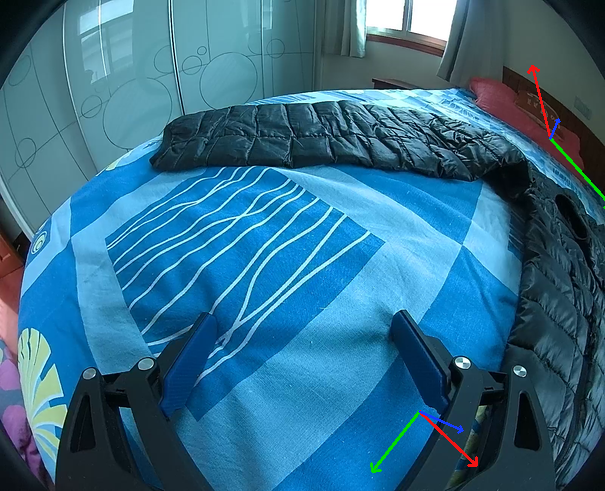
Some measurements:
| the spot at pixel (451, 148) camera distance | 8 inches |
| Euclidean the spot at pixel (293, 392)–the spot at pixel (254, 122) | 9 inches |
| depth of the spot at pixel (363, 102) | 13 inches |
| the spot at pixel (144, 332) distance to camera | 4 inches |
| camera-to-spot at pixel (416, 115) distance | 10 inches |
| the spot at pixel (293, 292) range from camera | 4 inches |
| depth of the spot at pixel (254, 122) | 8 inches |
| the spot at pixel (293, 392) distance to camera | 3 inches |
